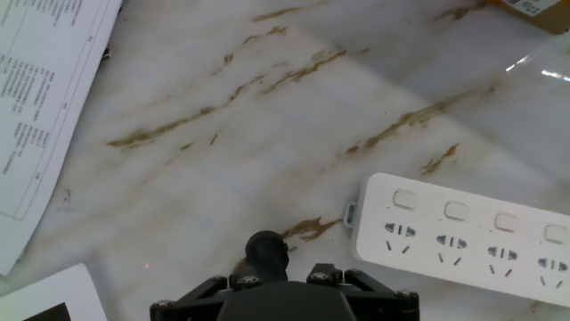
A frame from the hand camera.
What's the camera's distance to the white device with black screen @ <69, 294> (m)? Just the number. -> 0.322
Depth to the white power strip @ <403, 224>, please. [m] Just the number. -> 0.323
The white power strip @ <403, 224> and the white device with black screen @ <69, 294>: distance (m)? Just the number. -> 0.272
